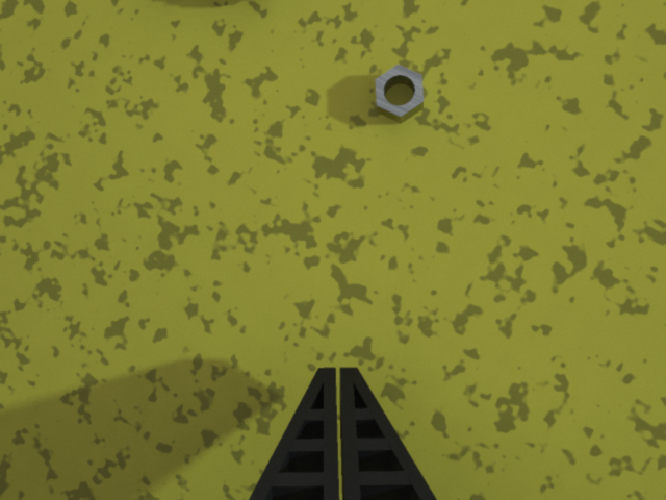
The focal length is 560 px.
Please report the distance between the lens and the nut at (x=400, y=78). Use mm.

157 millimetres.

Depth to the point at (x=282, y=165), please. Use mm.

165 millimetres.

i need the depth for the point at (x=325, y=169)
Use mm.

163 millimetres.

